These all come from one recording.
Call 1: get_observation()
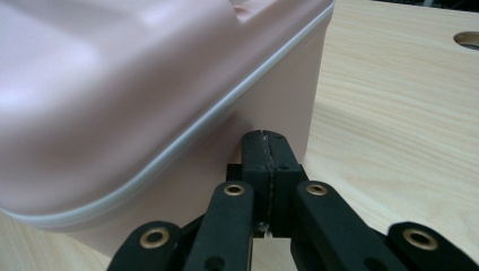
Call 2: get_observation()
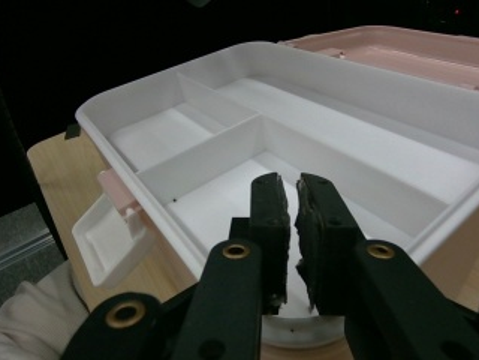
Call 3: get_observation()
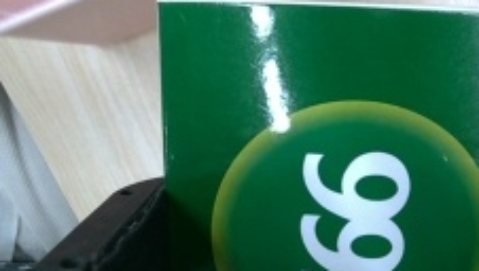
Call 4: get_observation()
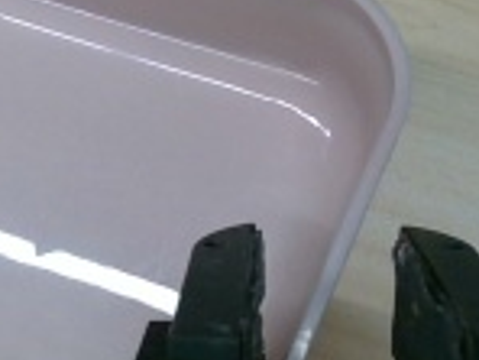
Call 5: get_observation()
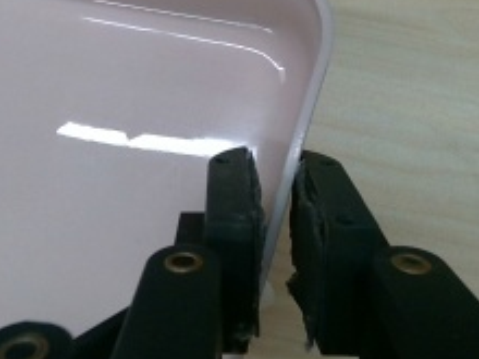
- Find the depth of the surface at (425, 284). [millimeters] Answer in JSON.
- {"value_mm": 68}
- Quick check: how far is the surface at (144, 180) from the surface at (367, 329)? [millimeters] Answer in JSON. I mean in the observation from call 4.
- {"value_mm": 75}
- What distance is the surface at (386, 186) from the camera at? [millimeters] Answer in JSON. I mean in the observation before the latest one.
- {"value_mm": 210}
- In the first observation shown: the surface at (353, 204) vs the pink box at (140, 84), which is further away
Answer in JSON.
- {"value": "surface at (353, 204)"}
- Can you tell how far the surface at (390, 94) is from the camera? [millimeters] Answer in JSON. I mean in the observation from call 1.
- {"value_mm": 254}
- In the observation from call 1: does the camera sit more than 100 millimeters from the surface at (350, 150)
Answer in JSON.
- {"value": true}
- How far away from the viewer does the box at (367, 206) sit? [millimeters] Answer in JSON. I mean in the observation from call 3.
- {"value_mm": 76}
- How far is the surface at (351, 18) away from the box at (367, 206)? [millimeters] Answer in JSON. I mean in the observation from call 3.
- {"value_mm": 31}
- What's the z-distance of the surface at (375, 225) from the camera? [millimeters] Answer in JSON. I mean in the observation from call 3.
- {"value_mm": 76}
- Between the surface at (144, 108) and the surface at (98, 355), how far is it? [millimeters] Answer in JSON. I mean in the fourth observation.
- {"value_mm": 67}
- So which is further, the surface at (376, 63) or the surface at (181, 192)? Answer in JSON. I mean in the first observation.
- {"value": "surface at (376, 63)"}
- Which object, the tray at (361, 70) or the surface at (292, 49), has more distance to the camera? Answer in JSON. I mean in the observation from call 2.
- {"value": "surface at (292, 49)"}
